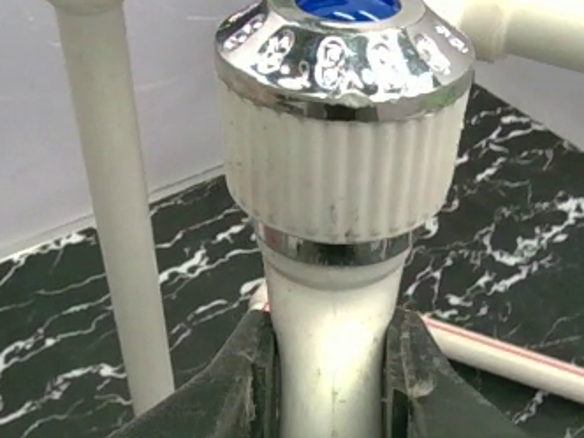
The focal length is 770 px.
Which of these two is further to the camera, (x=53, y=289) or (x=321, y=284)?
(x=53, y=289)

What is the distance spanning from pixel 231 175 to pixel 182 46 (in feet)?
2.175

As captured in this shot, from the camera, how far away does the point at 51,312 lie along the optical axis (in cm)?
64.3

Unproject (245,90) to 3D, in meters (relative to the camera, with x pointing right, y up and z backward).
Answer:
(-0.006, 0.017, -0.103)

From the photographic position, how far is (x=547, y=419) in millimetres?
559

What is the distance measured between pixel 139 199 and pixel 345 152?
0.886 ft

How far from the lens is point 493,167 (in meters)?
0.804

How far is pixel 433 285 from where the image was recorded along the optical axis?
0.667m

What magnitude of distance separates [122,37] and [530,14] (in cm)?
16.3

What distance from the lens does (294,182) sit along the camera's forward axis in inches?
4.18

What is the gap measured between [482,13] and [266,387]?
14.3 centimetres

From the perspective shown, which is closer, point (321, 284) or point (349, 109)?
point (349, 109)

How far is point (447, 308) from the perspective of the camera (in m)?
0.645

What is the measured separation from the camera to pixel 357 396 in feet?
0.410

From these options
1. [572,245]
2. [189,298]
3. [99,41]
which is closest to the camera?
[99,41]

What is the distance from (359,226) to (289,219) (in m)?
0.010

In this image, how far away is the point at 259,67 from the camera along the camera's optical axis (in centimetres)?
10.1

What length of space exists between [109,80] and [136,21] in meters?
0.422

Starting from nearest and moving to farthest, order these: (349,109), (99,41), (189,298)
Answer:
1. (349,109)
2. (99,41)
3. (189,298)

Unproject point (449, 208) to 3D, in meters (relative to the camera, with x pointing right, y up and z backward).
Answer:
(0.158, 0.010, -0.751)

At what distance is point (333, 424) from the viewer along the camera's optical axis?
0.125m

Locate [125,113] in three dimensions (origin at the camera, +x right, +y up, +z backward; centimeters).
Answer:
(-6.8, 4.4, -32.7)

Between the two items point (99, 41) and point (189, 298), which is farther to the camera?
point (189, 298)
